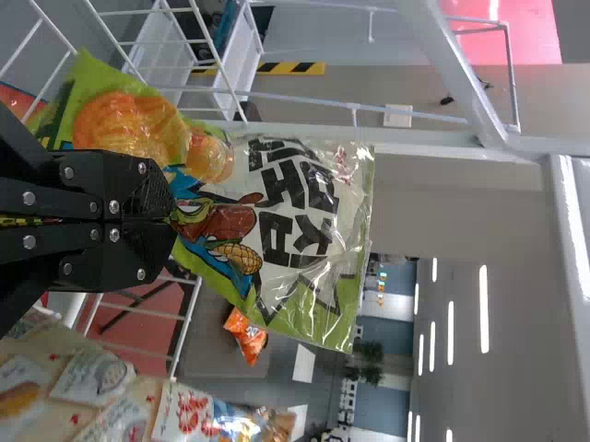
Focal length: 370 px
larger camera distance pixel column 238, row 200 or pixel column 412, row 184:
pixel column 412, row 184
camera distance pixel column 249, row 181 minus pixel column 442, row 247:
-1.55 m
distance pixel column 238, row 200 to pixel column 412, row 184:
1.37 m
